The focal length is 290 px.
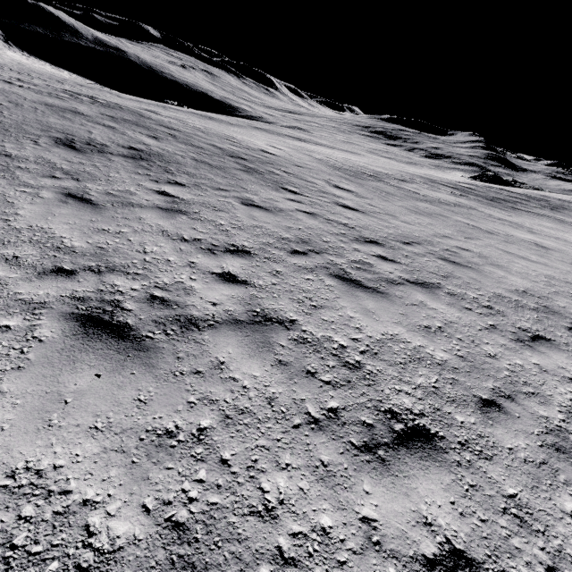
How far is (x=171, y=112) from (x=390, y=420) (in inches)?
2179

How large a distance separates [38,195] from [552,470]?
883cm

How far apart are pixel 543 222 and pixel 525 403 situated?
2236 centimetres

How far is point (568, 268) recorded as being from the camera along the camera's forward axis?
10.0 meters

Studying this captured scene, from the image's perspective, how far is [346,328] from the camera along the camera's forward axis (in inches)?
167

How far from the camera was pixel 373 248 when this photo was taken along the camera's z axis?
7.48 metres

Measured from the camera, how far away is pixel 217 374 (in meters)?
3.06

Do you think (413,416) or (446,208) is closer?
(413,416)

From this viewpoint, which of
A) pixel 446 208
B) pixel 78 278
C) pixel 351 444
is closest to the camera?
pixel 351 444

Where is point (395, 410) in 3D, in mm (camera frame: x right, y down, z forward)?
(1213, 1382, 3170)

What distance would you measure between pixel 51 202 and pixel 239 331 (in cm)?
479

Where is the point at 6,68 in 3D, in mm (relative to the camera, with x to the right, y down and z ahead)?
(-40405, -31484, 41375)

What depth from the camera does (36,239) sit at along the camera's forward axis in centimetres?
436

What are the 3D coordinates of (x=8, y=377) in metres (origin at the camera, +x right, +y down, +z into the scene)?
(-2.44, 0.81, 2.52)

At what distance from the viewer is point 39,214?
5.00 m

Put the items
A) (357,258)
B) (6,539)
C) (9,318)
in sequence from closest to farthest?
(6,539)
(9,318)
(357,258)

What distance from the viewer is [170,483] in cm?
213

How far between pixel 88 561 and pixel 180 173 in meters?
9.25

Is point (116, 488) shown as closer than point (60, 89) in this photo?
Yes

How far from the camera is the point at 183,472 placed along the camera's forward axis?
7.27 feet

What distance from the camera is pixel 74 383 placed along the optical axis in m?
2.61

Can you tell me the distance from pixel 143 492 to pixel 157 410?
2.14 ft

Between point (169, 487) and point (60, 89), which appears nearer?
point (169, 487)
